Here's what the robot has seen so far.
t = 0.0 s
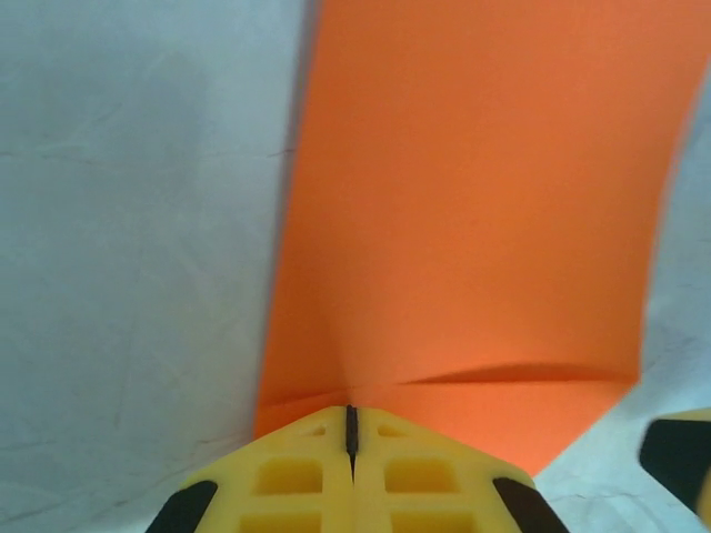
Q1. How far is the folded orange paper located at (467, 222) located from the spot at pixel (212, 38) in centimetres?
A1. roughly 6.3cm

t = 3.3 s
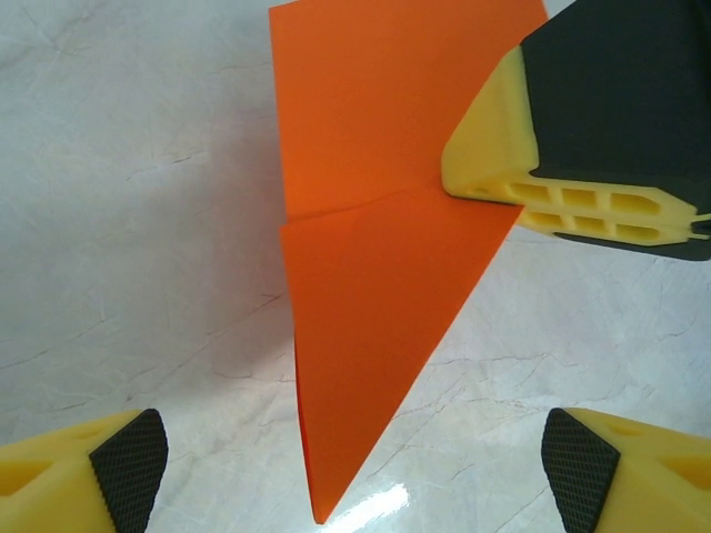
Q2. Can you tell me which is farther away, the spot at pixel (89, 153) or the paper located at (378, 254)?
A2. The farther one is the spot at pixel (89, 153).

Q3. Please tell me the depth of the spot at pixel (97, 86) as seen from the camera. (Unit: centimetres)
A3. Close to 20.0cm.

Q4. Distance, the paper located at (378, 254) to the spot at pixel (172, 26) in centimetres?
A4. It's about 18.8cm.

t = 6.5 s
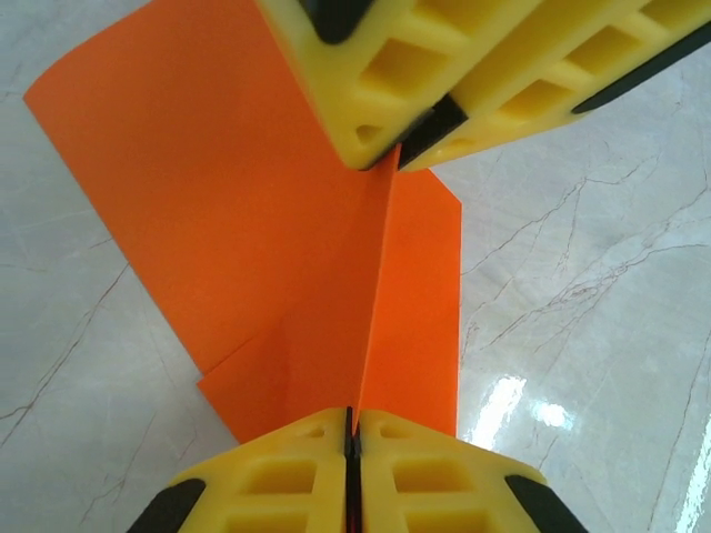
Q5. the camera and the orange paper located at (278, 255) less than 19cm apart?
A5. yes

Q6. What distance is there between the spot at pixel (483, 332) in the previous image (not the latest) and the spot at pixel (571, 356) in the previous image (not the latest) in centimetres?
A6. That's roughly 8.4cm.

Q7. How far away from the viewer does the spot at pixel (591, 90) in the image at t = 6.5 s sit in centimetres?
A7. About 6.7cm.

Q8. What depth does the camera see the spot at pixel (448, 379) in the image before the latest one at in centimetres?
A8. Somewhere near 25.1cm.

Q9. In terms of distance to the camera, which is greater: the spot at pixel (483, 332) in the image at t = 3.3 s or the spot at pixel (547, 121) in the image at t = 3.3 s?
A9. The spot at pixel (483, 332) in the image at t = 3.3 s is more distant.

